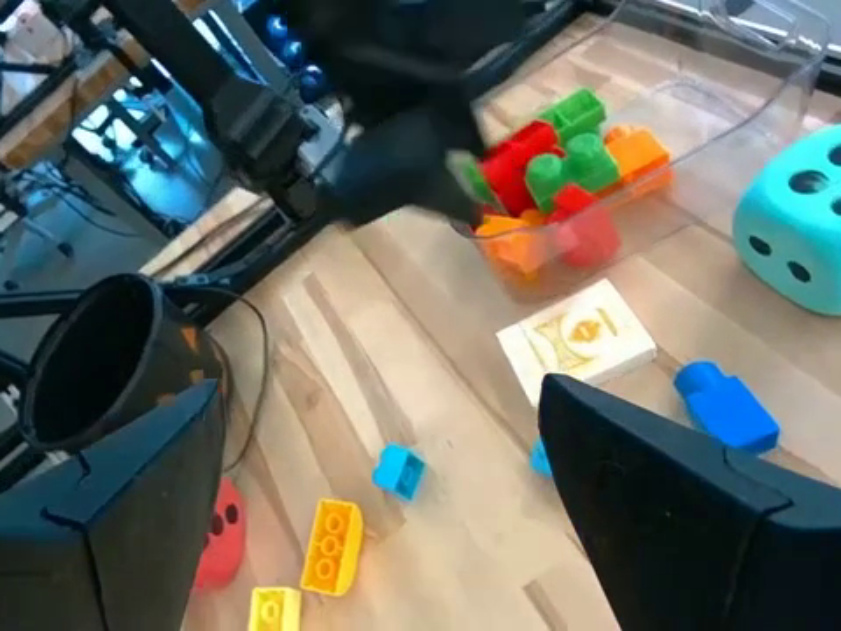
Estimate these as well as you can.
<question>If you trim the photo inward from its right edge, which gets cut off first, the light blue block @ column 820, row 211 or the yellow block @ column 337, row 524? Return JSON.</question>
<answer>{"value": "the light blue block"}</answer>
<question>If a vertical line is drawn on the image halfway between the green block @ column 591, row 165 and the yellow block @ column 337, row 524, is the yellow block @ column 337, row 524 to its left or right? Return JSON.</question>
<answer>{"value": "left"}</answer>
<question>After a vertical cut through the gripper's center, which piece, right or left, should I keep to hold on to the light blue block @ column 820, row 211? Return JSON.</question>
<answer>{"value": "right"}</answer>
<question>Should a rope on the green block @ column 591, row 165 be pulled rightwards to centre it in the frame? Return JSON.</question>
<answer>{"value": "no"}</answer>
